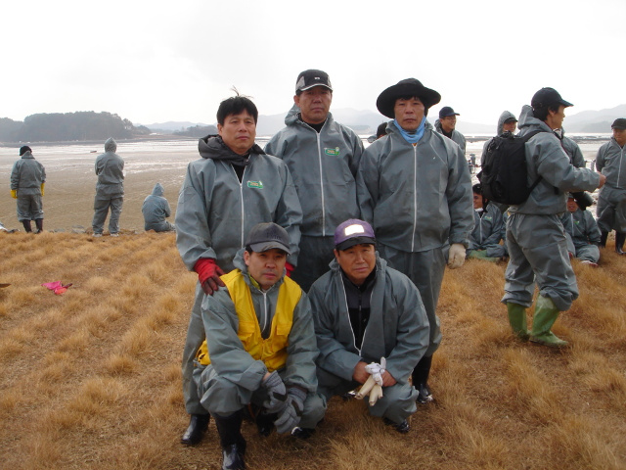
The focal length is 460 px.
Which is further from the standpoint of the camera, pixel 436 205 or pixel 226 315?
pixel 436 205

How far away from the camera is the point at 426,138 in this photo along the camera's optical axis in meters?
3.27

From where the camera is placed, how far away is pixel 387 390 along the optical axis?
9.61 ft

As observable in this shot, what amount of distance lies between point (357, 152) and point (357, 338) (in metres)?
1.40

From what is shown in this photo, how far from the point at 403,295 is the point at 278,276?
86 cm

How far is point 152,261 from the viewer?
27.8ft

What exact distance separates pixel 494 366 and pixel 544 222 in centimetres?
134

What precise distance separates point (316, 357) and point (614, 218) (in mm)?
7235

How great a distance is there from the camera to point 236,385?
8.61ft

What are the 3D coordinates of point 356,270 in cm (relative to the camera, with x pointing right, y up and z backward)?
(28, -23, -296)

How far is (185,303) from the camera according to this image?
5.99 m

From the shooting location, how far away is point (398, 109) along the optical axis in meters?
3.29

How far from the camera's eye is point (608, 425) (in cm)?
300

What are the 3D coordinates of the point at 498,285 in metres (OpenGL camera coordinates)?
(2.52, -0.68, -6.19)

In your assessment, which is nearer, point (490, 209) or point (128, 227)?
point (490, 209)

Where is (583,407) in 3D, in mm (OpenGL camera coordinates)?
(1949, -1244, -3283)

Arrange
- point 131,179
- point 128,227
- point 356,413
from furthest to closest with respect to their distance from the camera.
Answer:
point 131,179 → point 128,227 → point 356,413

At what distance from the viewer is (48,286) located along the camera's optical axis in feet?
21.9

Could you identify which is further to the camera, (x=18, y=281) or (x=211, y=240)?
(x=18, y=281)

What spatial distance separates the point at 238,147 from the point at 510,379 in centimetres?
279

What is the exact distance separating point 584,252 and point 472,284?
223cm

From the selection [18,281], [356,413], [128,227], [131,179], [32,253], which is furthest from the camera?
[131,179]

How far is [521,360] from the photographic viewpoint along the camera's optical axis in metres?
3.87
